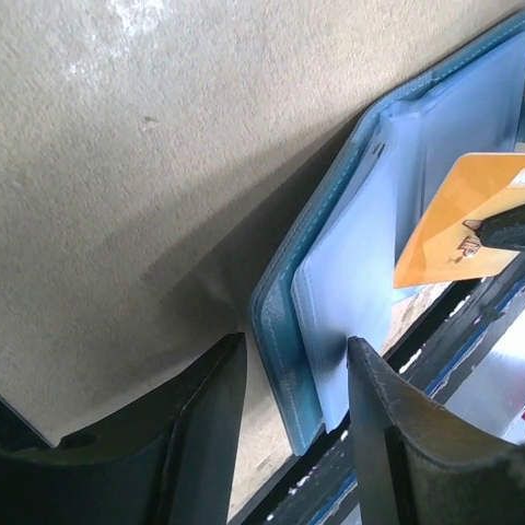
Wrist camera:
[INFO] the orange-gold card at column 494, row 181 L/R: Right.
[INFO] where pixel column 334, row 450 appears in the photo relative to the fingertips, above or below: Below.
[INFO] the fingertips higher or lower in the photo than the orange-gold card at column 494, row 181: Lower.
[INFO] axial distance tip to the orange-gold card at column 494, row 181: 3.4 cm.
